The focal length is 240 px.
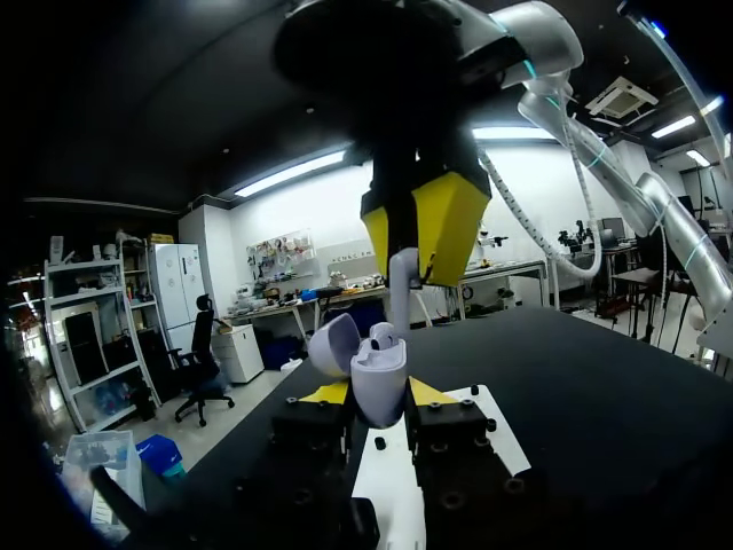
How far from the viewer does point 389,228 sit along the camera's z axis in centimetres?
10.4

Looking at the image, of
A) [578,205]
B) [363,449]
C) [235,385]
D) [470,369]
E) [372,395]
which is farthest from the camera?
[578,205]

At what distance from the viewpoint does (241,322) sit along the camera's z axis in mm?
2959

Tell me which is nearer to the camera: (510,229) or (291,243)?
(510,229)

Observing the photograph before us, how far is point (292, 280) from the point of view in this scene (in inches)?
128.25

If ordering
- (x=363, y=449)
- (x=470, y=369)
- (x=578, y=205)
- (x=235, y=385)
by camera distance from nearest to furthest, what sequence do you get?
(x=363, y=449) → (x=470, y=369) → (x=235, y=385) → (x=578, y=205)

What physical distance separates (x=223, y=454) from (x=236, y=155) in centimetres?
396.4

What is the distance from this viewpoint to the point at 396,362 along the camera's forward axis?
0.092 m

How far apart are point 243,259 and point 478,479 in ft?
13.278

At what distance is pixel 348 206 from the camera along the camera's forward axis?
10.280 feet

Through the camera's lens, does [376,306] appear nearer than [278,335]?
Yes

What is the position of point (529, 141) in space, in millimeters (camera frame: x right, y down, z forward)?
(2228, -2233, 2673)

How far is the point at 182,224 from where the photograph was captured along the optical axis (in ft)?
9.340

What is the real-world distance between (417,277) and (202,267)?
12.595 feet

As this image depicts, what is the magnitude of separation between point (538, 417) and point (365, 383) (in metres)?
0.244

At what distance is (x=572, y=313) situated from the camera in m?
2.333

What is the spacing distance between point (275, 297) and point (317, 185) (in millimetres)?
1727

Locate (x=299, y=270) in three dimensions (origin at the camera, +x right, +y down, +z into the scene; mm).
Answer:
(-1168, -241, 3231)

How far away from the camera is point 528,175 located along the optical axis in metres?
2.752

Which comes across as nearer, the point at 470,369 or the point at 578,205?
the point at 470,369

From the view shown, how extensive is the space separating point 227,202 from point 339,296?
269.2 centimetres

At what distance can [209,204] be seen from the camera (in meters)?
2.884

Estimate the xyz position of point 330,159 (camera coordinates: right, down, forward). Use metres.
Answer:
(-0.660, -1.606, 2.672)
